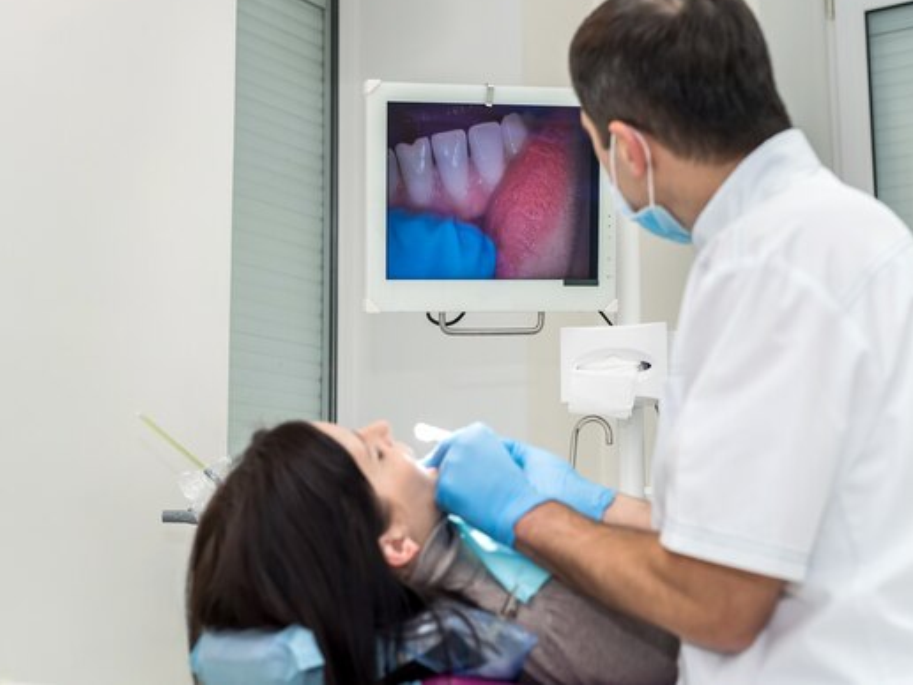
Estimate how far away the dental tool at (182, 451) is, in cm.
256.5
